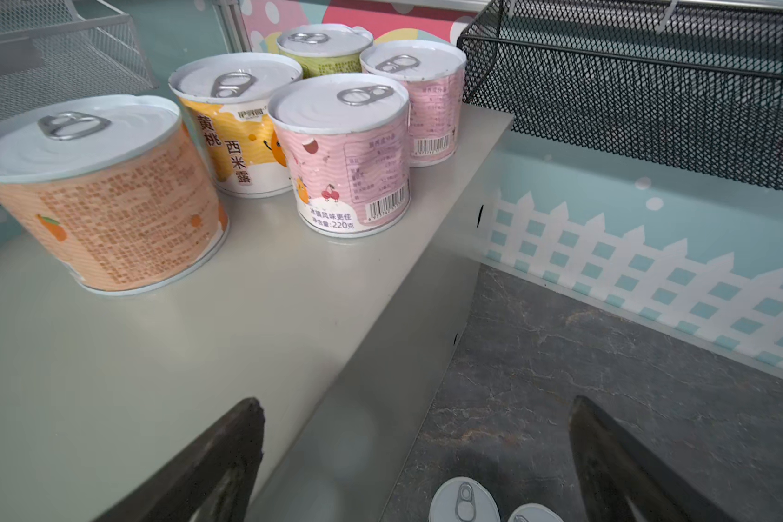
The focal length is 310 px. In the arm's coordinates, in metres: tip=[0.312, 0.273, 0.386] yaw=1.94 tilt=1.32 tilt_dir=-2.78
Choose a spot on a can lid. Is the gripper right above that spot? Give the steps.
Can lid: pixel (325, 39)
Where the gripper would land: (410, 449)
Error right in the picture ≈ -0.069 m
Error up in the picture ≈ 0.251 m
Picture right, in the arm's axes = (cos(yaw), sin(yaw)) = (cos(1.94), sin(1.94)) = (-0.361, 0.933)
Picture up, in the arm's axes = (-sin(yaw), cos(yaw)) = (-0.933, -0.361)
Move = error right × picture right + error up × picture up = -0.069 × (-0.361, 0.933) + 0.251 × (-0.933, -0.361) = (-0.209, -0.155) m
Goal = tip + move = (0.312, 0.273) + (-0.209, -0.155) = (0.103, 0.118) m
Length of the move = √((-0.209)² + (-0.155)²) = 0.260 m
Lined up (within 0.02 m)? 0.260 ≥ 0.02, so no
